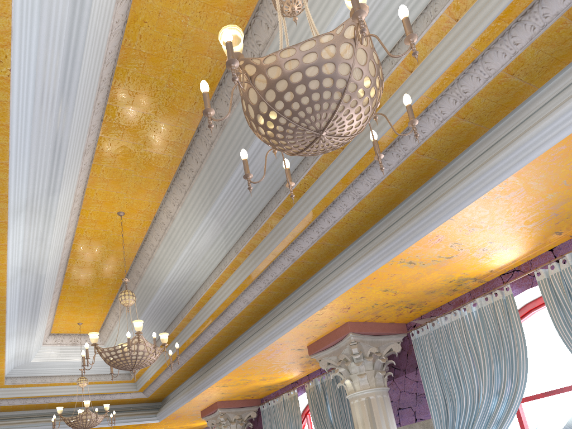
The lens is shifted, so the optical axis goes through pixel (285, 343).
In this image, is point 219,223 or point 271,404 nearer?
point 219,223

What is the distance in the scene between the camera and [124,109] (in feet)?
14.9

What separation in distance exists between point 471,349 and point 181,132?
4127 mm

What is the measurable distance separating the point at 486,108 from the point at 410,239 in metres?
1.19

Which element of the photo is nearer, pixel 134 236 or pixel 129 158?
pixel 129 158

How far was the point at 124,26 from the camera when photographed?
12.3 feet

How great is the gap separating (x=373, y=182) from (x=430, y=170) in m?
0.51

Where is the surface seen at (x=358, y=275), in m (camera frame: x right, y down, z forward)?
(0.76, -0.72, 5.05)

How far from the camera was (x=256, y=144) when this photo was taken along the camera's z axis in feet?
15.0

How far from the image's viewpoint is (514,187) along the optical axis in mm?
3755

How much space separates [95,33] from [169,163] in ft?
6.52

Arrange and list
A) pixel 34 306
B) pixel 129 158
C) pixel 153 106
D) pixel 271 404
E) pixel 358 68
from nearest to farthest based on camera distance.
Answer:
1. pixel 358 68
2. pixel 153 106
3. pixel 129 158
4. pixel 34 306
5. pixel 271 404

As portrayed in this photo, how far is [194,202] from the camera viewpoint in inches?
220

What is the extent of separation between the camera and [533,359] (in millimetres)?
5818

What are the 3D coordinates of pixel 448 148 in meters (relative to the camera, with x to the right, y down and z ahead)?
(1.38, -1.65, 4.06)

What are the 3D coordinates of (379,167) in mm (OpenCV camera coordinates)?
(823, -1556, 4235)

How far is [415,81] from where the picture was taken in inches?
140

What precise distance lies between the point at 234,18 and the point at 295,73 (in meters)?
2.36

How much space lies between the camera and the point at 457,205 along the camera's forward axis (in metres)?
3.96

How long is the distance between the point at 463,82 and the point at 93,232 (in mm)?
4881

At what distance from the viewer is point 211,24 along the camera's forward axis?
3.86m

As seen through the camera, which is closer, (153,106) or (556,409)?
(153,106)

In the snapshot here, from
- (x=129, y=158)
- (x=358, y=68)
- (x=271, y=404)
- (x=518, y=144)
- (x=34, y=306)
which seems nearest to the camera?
(x=358, y=68)
